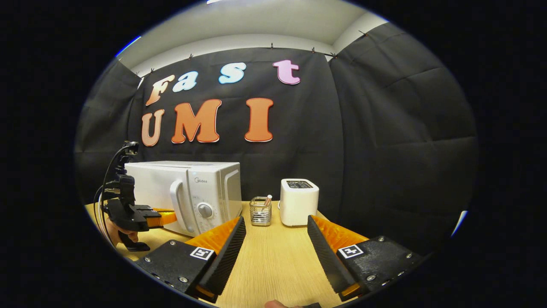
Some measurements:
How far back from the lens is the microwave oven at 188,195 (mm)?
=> Roughly 274 millimeters.
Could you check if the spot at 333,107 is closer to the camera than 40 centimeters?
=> No.
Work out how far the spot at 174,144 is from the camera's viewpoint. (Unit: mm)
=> That's 689 millimeters.
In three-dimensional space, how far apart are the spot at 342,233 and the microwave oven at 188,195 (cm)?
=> approx 32.8 centimeters
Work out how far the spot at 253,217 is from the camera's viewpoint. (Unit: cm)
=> It's about 43.5 centimeters away.
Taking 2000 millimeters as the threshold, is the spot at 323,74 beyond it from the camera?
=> No.
